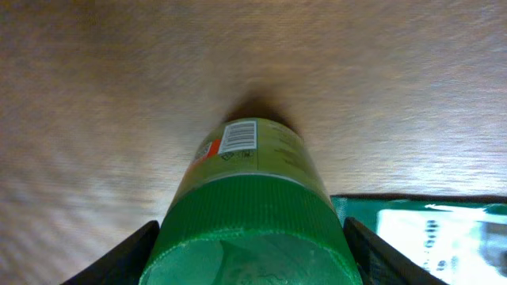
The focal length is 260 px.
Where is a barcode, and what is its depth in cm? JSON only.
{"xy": [240, 131], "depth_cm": 11.3}
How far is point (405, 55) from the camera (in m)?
0.12
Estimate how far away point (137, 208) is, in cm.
18.6
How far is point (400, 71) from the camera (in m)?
0.12
